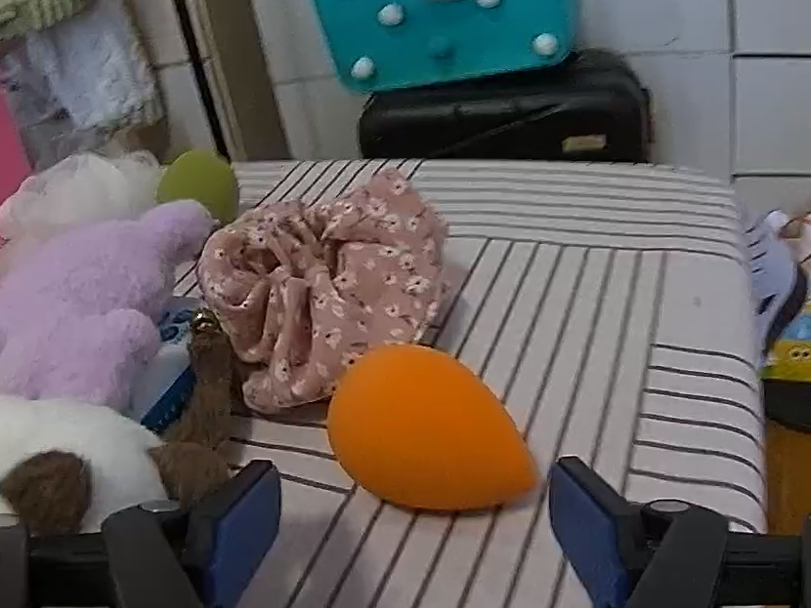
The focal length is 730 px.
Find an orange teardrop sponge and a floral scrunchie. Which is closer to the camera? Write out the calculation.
Orange teardrop sponge: pixel (422, 441), depth ≈ 17.0 cm
Floral scrunchie: pixel (323, 290), depth ≈ 22.0 cm
Compare the depths: 17.0 < 22.0
Closer: orange teardrop sponge
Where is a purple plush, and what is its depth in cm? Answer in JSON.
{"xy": [79, 309], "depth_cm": 20.2}
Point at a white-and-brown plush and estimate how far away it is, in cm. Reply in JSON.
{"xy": [1, 475], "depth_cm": 11.4}
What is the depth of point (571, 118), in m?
0.80
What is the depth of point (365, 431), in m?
0.17
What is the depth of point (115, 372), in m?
0.18
